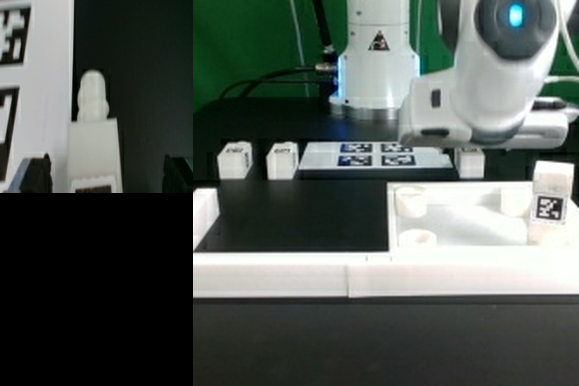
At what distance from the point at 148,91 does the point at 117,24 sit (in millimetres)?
57

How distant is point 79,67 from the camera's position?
13.7 centimetres

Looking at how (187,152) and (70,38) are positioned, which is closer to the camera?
(187,152)

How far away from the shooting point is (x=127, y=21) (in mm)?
156

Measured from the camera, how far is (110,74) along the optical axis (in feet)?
0.441

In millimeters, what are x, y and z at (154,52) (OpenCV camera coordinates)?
(59, -25, 143)

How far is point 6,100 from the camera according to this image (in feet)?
0.412

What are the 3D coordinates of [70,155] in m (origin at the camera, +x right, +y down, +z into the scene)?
(-0.017, 0.020, 0.081)

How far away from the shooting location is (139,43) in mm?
147

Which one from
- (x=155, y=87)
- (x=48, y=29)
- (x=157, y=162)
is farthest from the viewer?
(x=48, y=29)

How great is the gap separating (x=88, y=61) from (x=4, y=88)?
0.081m

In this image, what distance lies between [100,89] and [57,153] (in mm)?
46

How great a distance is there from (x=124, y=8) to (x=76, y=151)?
0.396ft

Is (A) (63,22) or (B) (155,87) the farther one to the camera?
(A) (63,22)

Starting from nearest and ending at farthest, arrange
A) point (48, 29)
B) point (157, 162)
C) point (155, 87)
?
point (157, 162) < point (155, 87) < point (48, 29)

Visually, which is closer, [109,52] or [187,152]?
[187,152]

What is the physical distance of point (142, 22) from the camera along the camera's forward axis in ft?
0.510

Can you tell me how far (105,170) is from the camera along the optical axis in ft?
0.258

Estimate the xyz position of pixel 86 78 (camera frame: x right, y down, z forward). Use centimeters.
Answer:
(-0.9, -0.7, 10.4)

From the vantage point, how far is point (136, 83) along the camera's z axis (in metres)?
0.132

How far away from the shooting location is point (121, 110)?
0.402ft

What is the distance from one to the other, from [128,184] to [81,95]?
2.05 inches

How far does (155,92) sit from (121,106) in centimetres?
3.4
